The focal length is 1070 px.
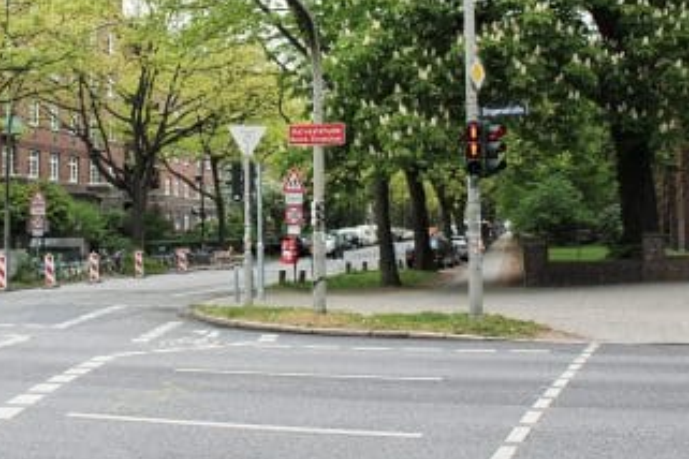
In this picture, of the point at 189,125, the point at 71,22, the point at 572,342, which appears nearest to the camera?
the point at 572,342

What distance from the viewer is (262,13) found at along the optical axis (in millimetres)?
26750

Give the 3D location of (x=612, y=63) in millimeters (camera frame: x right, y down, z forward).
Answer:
(6241, -3911, 25549)

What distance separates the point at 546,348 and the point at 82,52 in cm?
2500

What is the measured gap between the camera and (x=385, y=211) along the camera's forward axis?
3141cm

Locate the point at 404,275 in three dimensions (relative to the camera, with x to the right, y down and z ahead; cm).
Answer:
(192, 148, 3527)

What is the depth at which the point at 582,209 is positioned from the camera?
3779 centimetres

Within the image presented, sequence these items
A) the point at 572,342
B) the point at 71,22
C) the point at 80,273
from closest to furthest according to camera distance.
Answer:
the point at 572,342 → the point at 71,22 → the point at 80,273

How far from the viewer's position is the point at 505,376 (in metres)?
12.3

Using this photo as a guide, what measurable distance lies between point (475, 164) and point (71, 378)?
7.50 meters

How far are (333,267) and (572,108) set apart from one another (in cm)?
2733

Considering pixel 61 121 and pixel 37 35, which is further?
pixel 61 121

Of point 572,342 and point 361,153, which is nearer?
point 572,342

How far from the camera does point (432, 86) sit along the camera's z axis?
972 inches

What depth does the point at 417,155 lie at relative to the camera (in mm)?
24312

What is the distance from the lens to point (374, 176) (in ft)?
92.4

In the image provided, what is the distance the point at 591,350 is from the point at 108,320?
9.88 meters

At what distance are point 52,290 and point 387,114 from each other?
48.7 ft

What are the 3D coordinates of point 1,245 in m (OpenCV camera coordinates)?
(-18.27, 0.89, 55.58)

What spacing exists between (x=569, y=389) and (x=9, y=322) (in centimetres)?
1298

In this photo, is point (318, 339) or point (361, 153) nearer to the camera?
point (318, 339)

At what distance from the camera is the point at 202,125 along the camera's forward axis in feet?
163

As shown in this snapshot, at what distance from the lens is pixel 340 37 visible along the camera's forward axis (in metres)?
24.7
